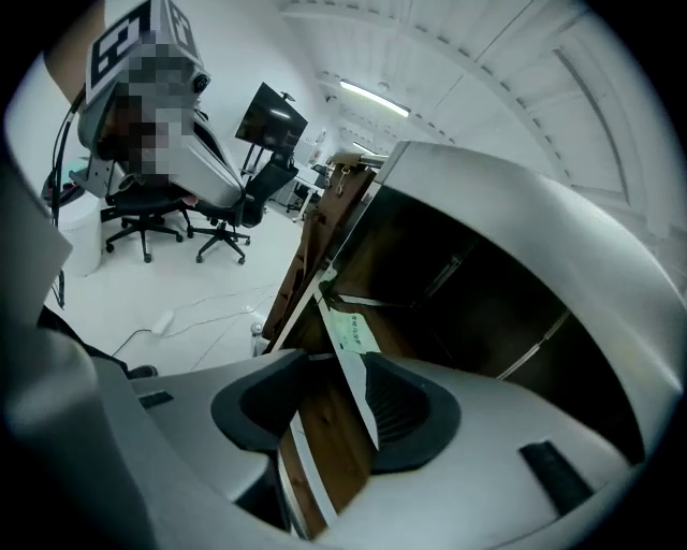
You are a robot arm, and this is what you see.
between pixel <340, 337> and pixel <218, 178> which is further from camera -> Pixel <340, 337>
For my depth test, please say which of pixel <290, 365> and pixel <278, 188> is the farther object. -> Pixel <278, 188>
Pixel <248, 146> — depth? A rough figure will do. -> About 2.1 m
